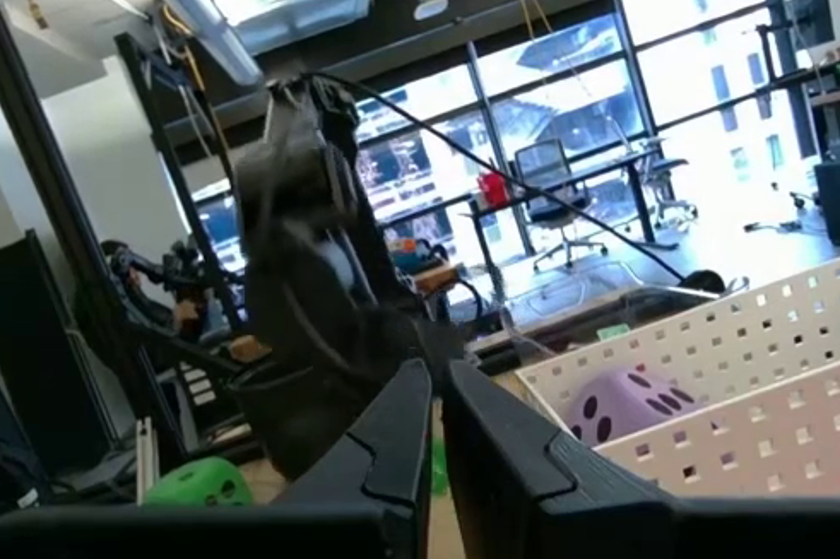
**Question:** After spinning the image half a turn, is the purple die at pixel x=628, y=400 on the left-hand side?
**Answer:** Yes

**Question:** To get farther from the purple die at pixel x=628, y=400, which way should the gripper slide sideways in the camera's view, right or left?
**Answer:** Left

